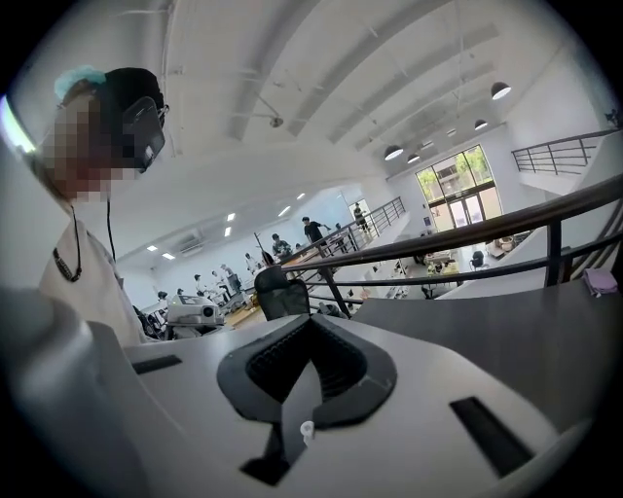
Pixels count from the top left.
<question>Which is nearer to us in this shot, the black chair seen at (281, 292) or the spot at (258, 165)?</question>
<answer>The black chair seen at (281, 292).</answer>
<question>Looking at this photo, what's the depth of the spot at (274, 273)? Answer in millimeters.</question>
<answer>I'd say 1057 millimeters.</answer>
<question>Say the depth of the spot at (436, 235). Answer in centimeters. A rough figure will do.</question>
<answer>Looks like 51 centimeters.</answer>
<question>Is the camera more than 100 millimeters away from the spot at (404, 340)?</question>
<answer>No.</answer>
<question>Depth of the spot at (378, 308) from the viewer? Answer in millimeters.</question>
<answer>The spot at (378, 308) sits about 687 millimeters away.</answer>
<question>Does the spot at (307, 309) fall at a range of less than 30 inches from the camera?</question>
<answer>No.</answer>
